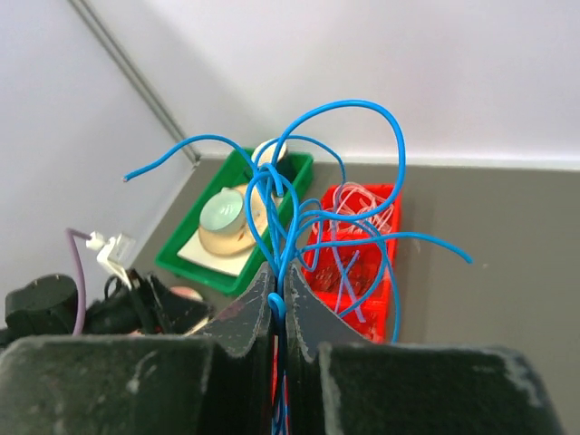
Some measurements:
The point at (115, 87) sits 89 cm from the camera.
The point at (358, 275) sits 65 cm from the camera.
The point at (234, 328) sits 8 cm from the camera.
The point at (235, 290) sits 67 cm from the camera.
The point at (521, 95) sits 61 cm from the camera.
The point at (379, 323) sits 52 cm from the camera.
